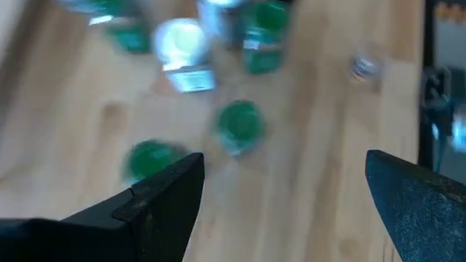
- Between the green-lidded jar near (266, 20) and the green-topped jar near (118, 15), which has the larger pixel column number, counting from the image's left edge: the green-lidded jar near (266, 20) or the green-topped jar near (118, 15)?
= the green-lidded jar
- If you covered the half of the photo that does show the green-topped jar near (118, 15), which half would stay visible, left or right?
= right
- After turning the image 90 degrees clockwise, is the green-lidded jar near (266, 20) above or below the white-capped spice jar near (182, 47)?
= below
